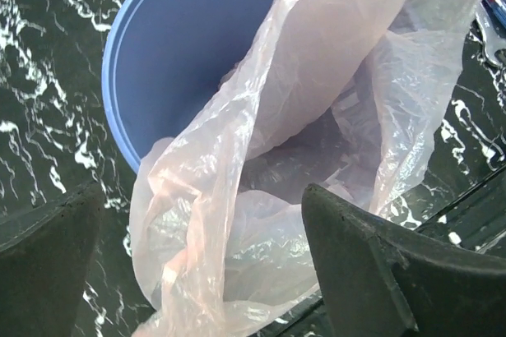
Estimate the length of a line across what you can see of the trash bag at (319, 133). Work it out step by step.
Physical size ≈ 11.5 cm
Edges: (230, 73), (403, 191)
Size in the image = √((403 − 230)² + (191 − 73)²) = 209 px
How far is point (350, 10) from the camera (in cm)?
22.8
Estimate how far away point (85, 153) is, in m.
0.54
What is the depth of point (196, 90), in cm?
48.1
